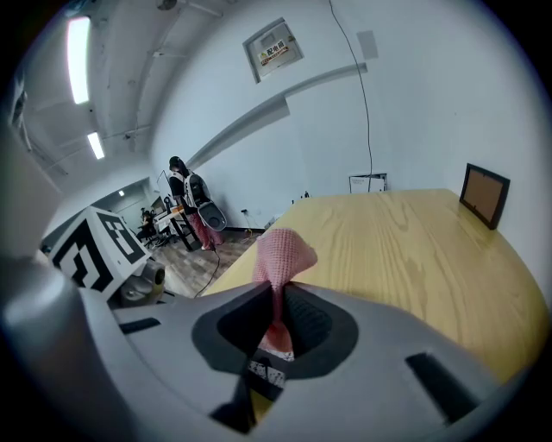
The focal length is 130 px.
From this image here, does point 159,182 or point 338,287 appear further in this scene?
point 159,182

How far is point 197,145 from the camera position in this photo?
5.498 feet

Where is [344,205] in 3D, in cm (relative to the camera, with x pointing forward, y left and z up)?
(38.2, -21.3, 4.1)

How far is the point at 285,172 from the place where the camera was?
129.2cm

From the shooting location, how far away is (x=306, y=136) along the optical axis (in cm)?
94.0

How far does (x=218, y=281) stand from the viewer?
24.4cm

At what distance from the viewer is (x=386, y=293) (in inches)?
4.88

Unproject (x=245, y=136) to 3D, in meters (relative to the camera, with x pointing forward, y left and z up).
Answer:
(1.330, 0.364, 0.935)

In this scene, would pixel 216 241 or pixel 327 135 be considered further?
pixel 216 241

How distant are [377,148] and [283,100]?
872 millimetres

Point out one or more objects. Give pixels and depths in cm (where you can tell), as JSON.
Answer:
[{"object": "person", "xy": [185, 198]}, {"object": "pink cloth", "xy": [282, 255], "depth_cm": 10.2}]

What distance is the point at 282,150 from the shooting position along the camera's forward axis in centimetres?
119.1

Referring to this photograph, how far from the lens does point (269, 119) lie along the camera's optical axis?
1090mm

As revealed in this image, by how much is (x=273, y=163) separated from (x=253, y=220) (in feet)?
3.123

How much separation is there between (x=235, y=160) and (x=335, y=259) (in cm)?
171.8

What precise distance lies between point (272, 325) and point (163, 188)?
4.901 metres

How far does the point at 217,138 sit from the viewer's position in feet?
4.871

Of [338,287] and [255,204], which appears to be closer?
[338,287]
